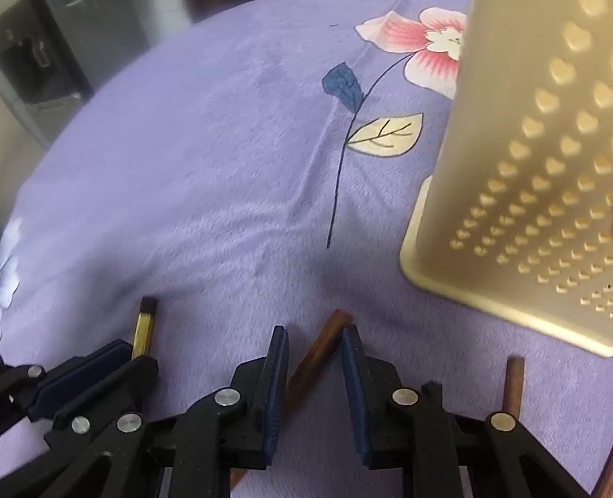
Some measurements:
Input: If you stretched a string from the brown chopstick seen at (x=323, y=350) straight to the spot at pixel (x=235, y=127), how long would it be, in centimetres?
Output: 14 centimetres
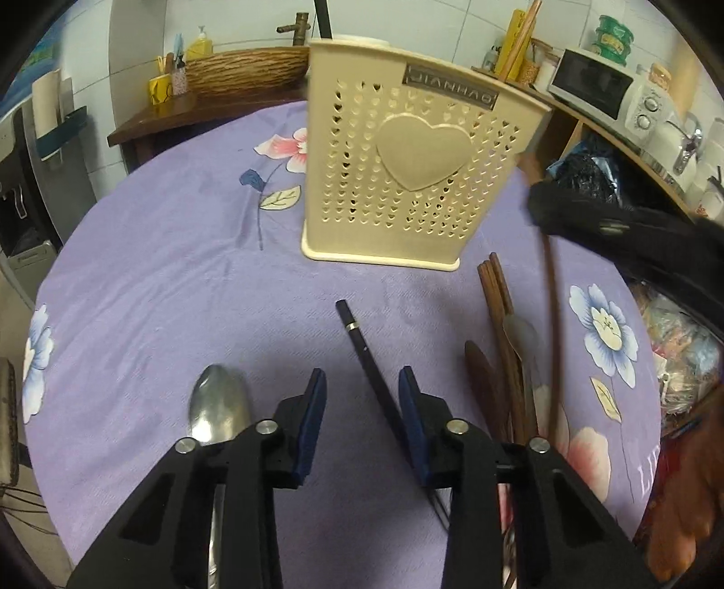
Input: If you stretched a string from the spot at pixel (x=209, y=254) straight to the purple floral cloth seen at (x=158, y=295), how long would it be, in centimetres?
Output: 5 centimetres
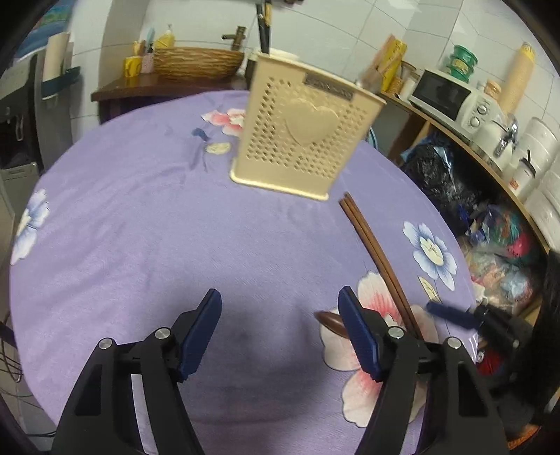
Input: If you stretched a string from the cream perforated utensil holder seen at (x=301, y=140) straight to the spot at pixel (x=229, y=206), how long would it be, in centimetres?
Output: 10 centimetres
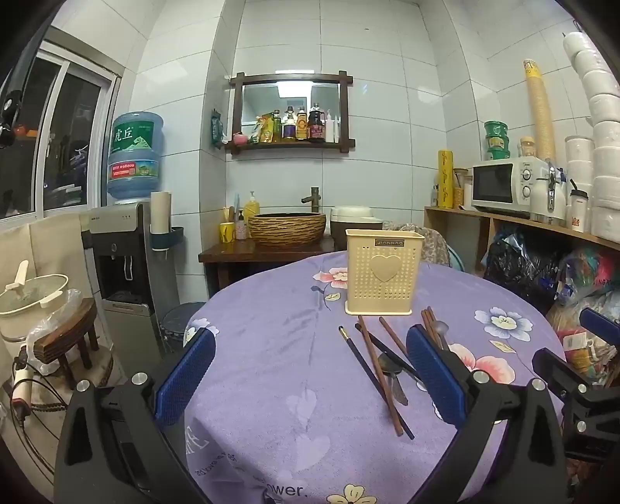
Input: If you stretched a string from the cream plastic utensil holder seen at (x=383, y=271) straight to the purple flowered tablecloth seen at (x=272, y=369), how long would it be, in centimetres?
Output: 25 centimetres
